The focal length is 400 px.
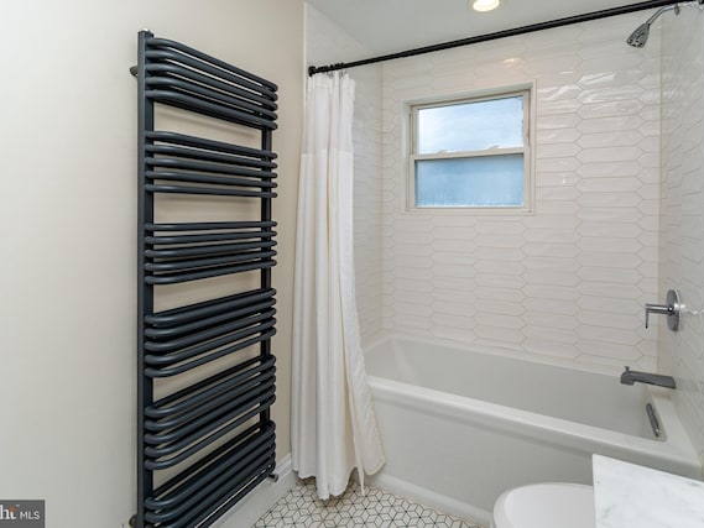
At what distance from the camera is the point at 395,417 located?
187 centimetres

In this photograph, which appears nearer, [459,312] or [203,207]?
[203,207]

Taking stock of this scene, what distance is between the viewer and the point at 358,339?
6.08ft

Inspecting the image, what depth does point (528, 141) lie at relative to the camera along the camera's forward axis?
2283 millimetres

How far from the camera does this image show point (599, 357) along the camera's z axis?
2136 millimetres

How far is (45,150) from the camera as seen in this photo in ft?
3.28

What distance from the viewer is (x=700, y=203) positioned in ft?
4.17

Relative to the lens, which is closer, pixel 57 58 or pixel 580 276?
pixel 57 58

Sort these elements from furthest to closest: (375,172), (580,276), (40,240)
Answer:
1. (375,172)
2. (580,276)
3. (40,240)

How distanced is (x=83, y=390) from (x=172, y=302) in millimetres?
342

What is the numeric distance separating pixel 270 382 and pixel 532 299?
1557 millimetres

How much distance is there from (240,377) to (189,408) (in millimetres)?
216

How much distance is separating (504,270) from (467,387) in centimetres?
75

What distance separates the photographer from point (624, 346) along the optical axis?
208cm

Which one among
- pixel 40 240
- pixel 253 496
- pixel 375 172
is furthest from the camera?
pixel 375 172

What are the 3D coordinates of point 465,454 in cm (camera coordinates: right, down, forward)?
(49, 82, 171)

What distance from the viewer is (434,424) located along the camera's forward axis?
177 cm

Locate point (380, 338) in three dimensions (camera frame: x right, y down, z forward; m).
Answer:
(0.19, 0.50, 2.65)

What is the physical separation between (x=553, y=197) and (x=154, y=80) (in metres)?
2.00

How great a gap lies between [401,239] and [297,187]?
99cm

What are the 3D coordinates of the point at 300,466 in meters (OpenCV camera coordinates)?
(-0.25, 0.96, 1.89)

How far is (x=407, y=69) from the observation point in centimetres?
256

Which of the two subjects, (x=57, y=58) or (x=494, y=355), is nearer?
(x=57, y=58)
